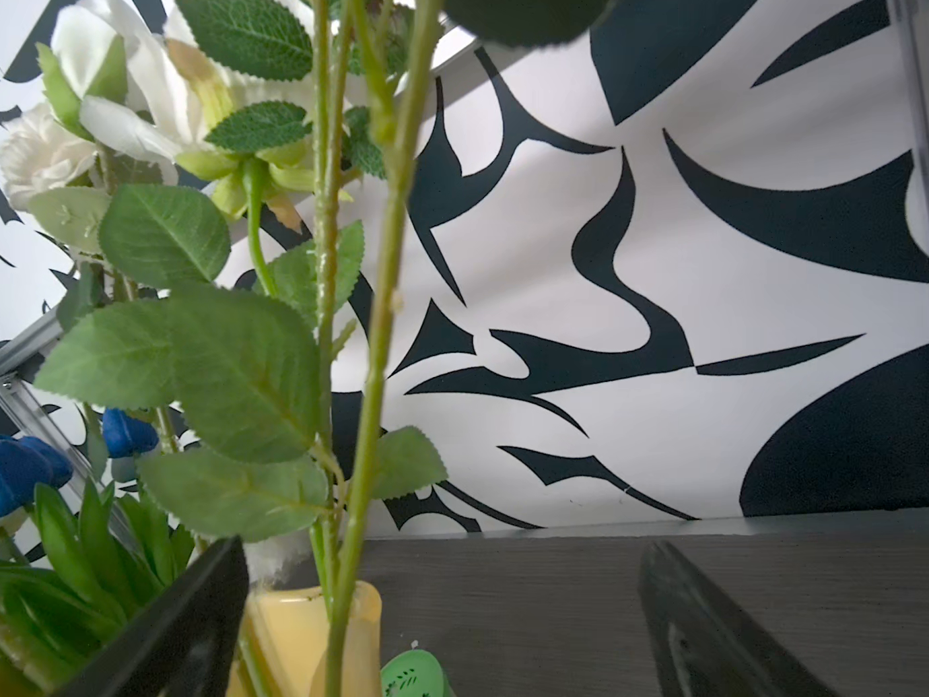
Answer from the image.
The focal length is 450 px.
How far forward until the jaws are level with the vase at 291,638?

About 4.2 centimeters, forward only.

In this wrist-cam shot, is the vase at 291,638 on the left or the right side of the fingers?

Left, as far as I can tell.

